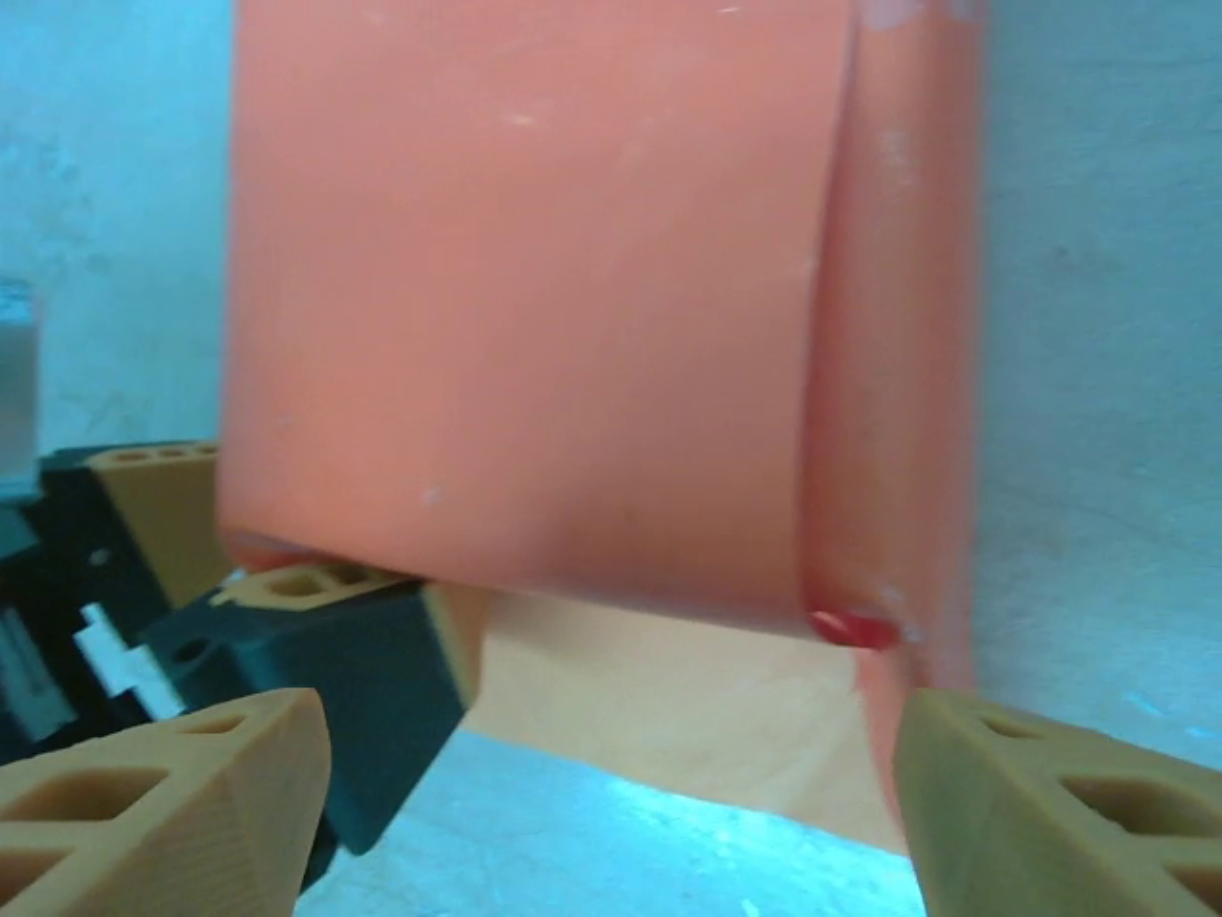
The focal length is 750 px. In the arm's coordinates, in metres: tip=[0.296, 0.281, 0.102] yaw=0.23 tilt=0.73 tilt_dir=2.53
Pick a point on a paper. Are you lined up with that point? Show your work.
Paper: pixel (554, 306)
Spot straight below the gripper: (817, 623)
Error right in the picture: about -0.018 m
Error up in the picture: about 0.059 m
Picture right, in the arm's axes = (cos(yaw), sin(yaw)) = (cos(0.23), sin(0.23)) = (0.974, 0.228)
Picture up, in the arm's axes = (-sin(yaw), cos(yaw)) = (-0.228, 0.974)
Move = error right * picture right + error up * picture up = -0.018 * (0.974, 0.228) + 0.059 * (-0.228, 0.974) = (-0.031, 0.053) m
Goal = tip + move = (0.296, 0.281) + (-0.031, 0.053) = (0.265, 0.334) m
Length of the move = sqrt((-0.031)^2 + 0.053^2) = 0.061 m
Lined up (within 0.02 m)? 0.061 >= 0.02, so no
